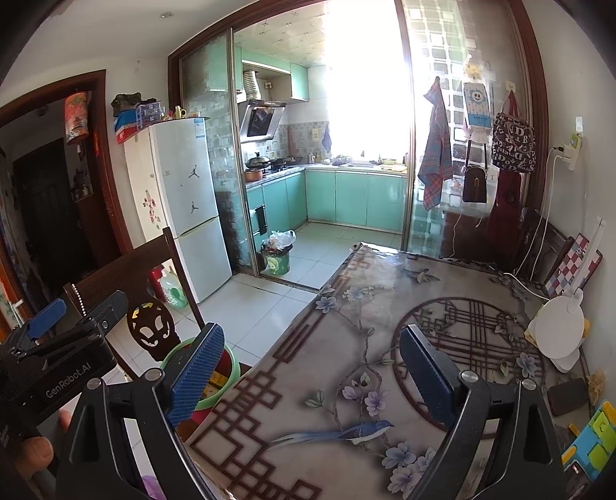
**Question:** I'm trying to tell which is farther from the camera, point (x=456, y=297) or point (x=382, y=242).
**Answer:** Point (x=382, y=242).

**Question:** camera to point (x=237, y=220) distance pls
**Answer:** 1.98 m.

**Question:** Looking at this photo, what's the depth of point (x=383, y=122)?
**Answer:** 2.63 m.

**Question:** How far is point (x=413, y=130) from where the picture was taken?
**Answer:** 1.02 m.

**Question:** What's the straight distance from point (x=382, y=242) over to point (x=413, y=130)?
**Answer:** 1.67 m.

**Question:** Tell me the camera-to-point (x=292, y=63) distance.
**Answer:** 2.36 m.

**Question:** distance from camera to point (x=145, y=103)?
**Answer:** 1.13 m.

